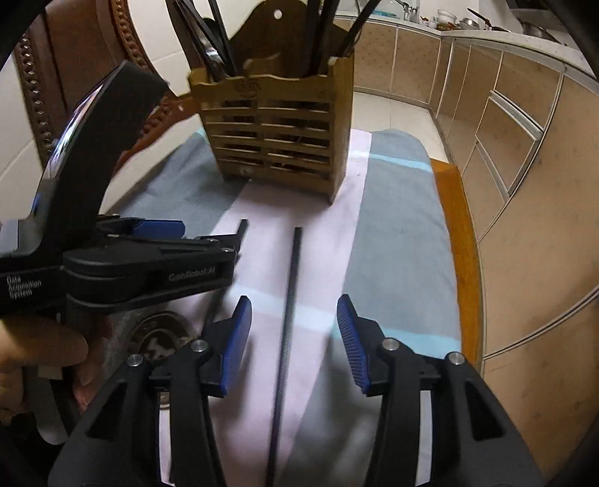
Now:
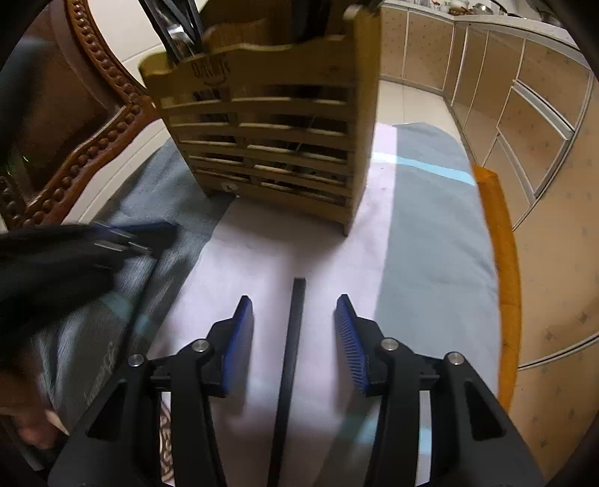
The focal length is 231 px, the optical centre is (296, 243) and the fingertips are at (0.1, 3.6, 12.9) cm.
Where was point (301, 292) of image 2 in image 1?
[299, 239]
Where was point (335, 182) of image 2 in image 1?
[322, 163]
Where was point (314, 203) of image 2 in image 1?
[308, 180]
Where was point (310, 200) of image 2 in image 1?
[306, 177]
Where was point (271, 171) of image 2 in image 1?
[280, 156]
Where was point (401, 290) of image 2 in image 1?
[369, 239]
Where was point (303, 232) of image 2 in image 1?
[300, 202]
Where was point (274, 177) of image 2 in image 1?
[281, 161]
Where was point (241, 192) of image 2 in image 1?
[254, 175]
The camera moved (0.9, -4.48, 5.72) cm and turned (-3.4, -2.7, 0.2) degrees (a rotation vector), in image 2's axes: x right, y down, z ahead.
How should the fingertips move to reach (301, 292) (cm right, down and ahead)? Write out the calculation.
Same point in image 1: (299, 239)
Lens distortion: small
With the camera's turn undone = (299, 239) rotated by (3.4, 2.7, -0.2) degrees = (310, 225)
Disparity in y = 225 - 292 = -67 px
Pixels from centre = 225 - 243 = -18 px
Depth = (focal length × move down - pixels from centre × move ahead) / disparity = (231 × (-4.48) - (-18) × 5.72) / (-67) = (-1034.88 - (-102.96)) / (-67) = -931.92 / (-67) = 13.9 cm
Right of the camera = (x - centre x) × depth / focal length = (301 - 296) × 13.9 / 231 = 0.3 cm
Down from the camera = (y - centre y) × depth / focal length = (292 - 243) × 13.9 / 231 = 2.9 cm
From the fingertips = (right, down, depth) - fingertips = (0.3, 2.9, 13.9) - (0.1, 3.6, 12.9) = (0.2, -0.7, 1.0) cm
Is that point where the fingertips would close? maybe
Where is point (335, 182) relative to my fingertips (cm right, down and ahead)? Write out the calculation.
Same point in image 1: (322, 163)
Lens distortion: too large to triangulate
Estimated depth ≈ 12.4 cm
Right of the camera ≈ 2.2 cm
Down from the camera ≈ -3.4 cm
From the fingertips = (right, down, depth) - fingertips = (2.2, -3.4, 12.4) - (0.1, 3.6, 12.9) = (2.1, -7.0, -0.5) cm
Is that point where the fingertips would close? no
